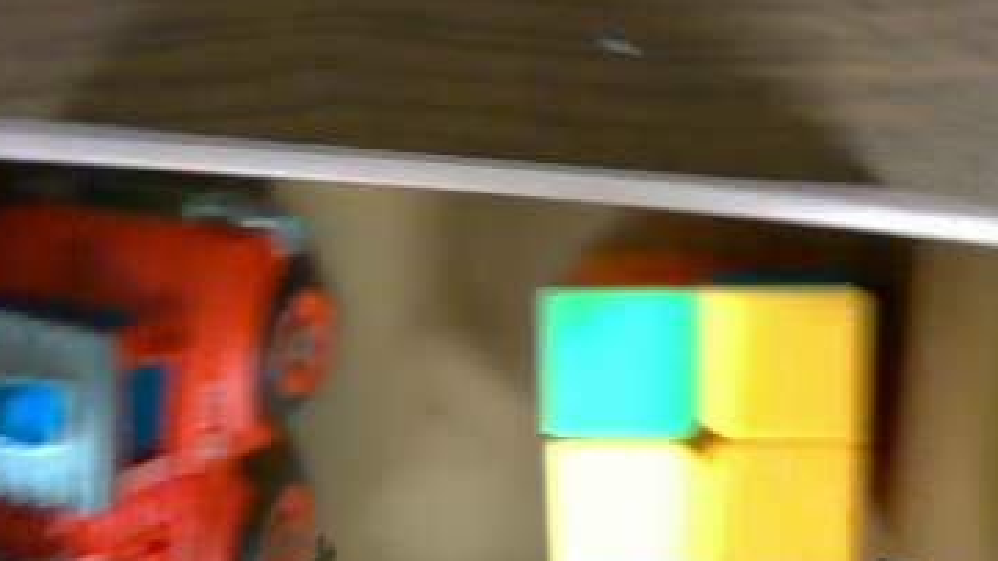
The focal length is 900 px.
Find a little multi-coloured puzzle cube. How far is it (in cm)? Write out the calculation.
Location: (706, 379)
Edges: (543, 433), (869, 433)
Apparent size = 869 - 543 = 326 px
Actual size ≈ 5.2 cm
Depth = focal length · actual size / apparent size = 900 · 5.2 / 326 = 14.4 cm
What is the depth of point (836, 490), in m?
0.142
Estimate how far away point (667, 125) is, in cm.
18.8
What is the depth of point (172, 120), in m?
0.199
